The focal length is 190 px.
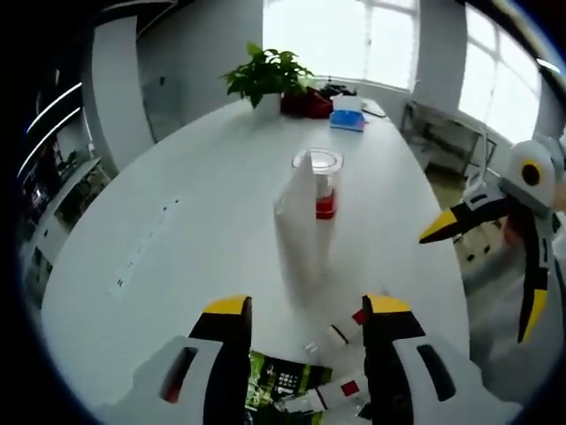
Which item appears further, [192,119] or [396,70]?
[192,119]

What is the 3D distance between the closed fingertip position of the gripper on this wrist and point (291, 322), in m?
0.11

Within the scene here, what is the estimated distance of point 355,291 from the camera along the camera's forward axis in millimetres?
228

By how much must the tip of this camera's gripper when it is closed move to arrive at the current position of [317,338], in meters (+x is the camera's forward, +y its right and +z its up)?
(0.061, 0.021, -0.089)

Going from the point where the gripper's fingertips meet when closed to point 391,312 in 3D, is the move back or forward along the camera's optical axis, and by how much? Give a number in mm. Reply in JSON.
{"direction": "back", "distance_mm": 50}

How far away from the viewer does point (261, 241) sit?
28.5 centimetres

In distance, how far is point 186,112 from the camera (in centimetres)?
199.9

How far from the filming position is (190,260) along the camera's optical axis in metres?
0.25

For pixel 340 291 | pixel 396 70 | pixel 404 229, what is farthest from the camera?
pixel 396 70

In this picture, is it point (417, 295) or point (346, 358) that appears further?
point (417, 295)

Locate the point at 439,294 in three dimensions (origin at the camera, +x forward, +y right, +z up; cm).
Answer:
(21.0, 21.0, -11.5)

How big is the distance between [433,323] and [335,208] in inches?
8.58

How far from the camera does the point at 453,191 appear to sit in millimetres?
1652

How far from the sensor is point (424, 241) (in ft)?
0.53

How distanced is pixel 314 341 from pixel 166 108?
10.737ft

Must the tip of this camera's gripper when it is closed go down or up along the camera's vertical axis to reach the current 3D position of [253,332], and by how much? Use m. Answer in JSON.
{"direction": "down", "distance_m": 0.085}

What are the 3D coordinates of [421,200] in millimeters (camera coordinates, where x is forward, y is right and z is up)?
(360, 269, 40)

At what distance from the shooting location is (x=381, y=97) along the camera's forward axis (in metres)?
1.59

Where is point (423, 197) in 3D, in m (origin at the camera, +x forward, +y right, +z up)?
(0.366, 0.280, 0.048)

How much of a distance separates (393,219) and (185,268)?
0.37 meters

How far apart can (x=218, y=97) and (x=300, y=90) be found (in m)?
1.85

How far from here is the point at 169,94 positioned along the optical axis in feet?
5.77

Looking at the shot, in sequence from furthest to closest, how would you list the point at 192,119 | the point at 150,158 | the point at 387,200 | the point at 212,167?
the point at 192,119, the point at 150,158, the point at 212,167, the point at 387,200

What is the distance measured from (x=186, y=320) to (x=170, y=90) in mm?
3075

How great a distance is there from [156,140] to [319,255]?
353.5 centimetres

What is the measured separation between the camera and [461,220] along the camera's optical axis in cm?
14.0

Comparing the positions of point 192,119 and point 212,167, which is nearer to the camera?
point 212,167
